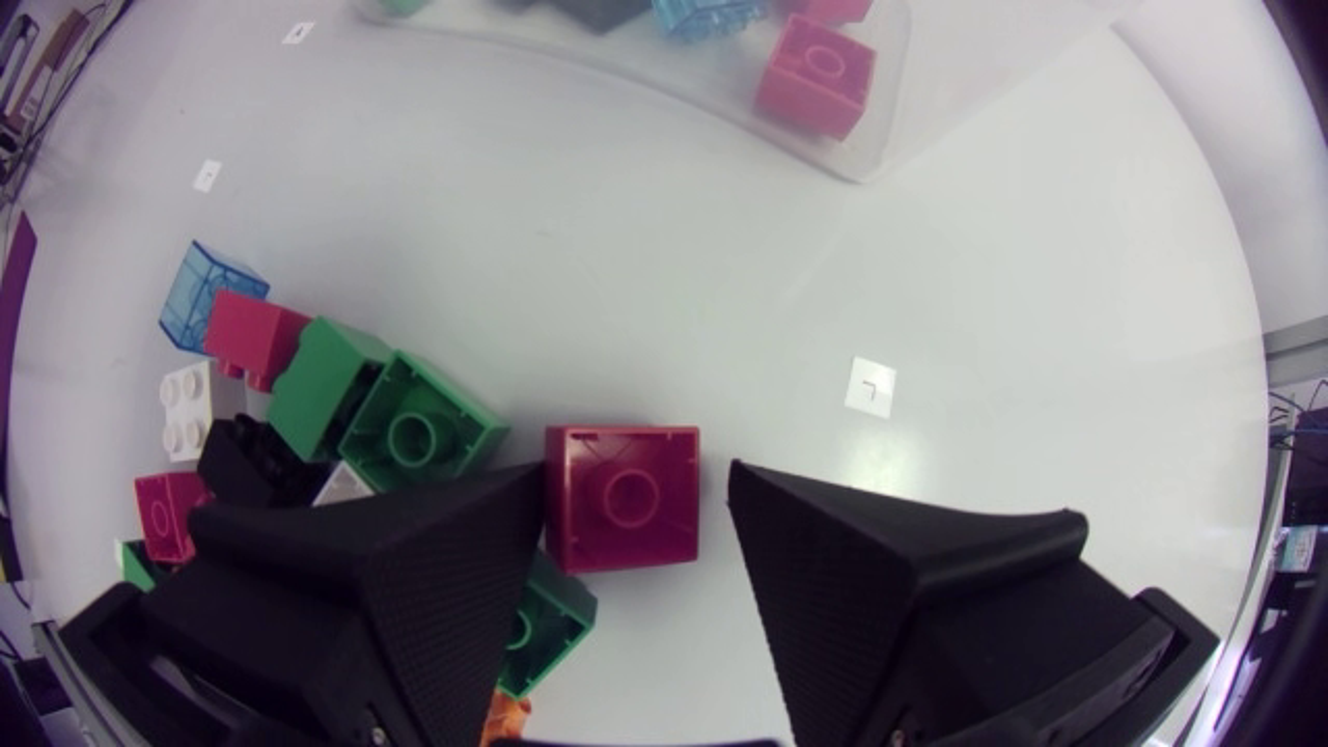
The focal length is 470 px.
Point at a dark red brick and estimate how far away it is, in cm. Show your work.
Pixel: (621, 494)
Edges: (548, 500), (698, 500)
Size in pixels = 698 - 548 = 150 px
Real size ≈ 3.6 cm
Distance from the camera = focal length * real size / size in pixels = 470 * 3.6 / 150 = 11.3 cm
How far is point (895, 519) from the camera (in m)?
0.062
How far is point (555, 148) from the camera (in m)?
0.137
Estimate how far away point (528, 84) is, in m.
0.141
